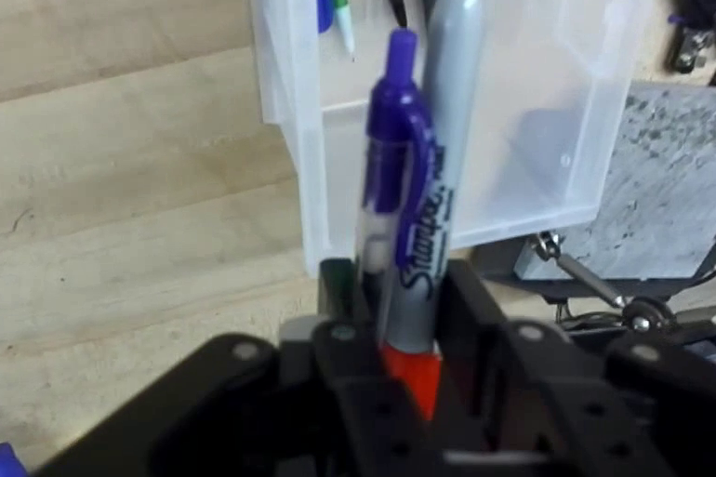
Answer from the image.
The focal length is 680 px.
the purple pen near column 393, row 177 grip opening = 1.3cm
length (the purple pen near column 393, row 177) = 5.3cm
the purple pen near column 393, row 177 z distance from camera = 14.4cm
